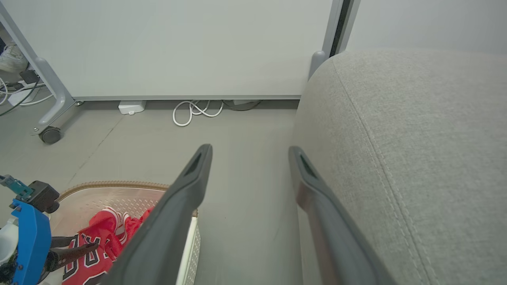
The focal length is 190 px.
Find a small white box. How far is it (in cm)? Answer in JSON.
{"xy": [131, 107], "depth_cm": 75.5}
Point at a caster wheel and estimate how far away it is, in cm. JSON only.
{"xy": [50, 135], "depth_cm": 64.2}
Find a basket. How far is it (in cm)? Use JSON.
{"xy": [129, 196], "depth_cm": 38.4}
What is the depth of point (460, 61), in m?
0.26
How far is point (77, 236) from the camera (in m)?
0.32
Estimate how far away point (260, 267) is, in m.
0.40
